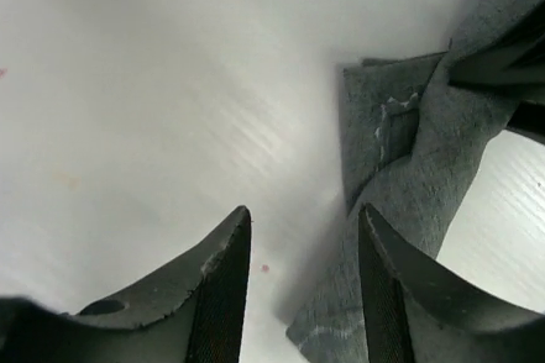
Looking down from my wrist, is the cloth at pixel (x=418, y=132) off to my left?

Nope

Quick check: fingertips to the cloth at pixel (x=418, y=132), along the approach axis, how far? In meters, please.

0.082 m

